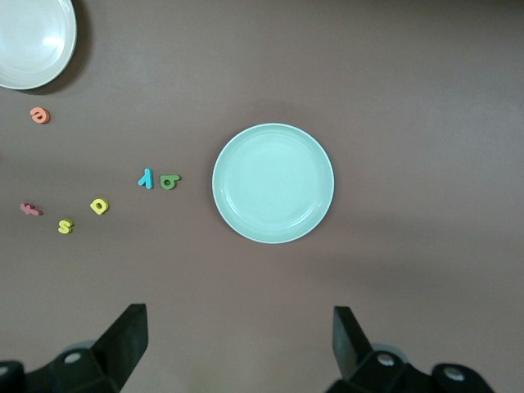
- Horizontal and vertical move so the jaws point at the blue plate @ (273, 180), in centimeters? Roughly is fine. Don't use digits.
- Three centimetres to the right and five centimetres up
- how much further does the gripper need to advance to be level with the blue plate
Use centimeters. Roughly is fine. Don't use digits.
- Thirty-eight centimetres
